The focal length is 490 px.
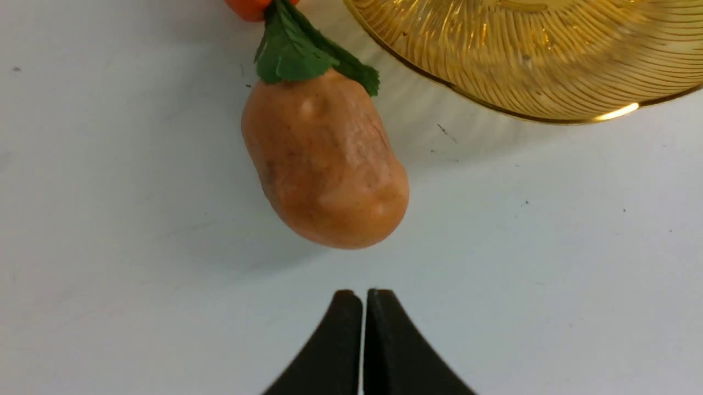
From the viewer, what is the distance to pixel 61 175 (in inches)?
10.23

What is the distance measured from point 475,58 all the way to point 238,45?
131 millimetres

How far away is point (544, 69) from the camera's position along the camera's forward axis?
0.905ft

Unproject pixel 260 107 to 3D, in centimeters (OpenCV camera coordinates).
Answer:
(-4.1, -4.2, 21.8)

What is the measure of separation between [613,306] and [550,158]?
88 millimetres

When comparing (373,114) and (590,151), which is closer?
(373,114)

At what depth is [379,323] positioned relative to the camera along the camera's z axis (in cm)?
9.6

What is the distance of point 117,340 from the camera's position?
0.25m

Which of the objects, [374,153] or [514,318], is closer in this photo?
[374,153]

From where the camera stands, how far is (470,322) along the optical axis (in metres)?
0.27

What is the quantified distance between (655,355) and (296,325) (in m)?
0.20

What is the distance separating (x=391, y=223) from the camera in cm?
22.7

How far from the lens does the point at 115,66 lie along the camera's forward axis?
10.53 inches

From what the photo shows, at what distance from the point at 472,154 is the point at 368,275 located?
0.289 ft

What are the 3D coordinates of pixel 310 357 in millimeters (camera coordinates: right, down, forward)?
(-7, 26, 84)

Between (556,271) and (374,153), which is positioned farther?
(556,271)

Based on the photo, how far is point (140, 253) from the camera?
0.849 ft

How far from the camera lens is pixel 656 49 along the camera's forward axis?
10.73 inches

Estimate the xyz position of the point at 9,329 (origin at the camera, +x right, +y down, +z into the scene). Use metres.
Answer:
(-0.173, 0.064, 0.250)

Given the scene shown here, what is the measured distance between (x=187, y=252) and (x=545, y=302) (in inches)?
7.61

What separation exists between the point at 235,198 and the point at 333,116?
8.4cm
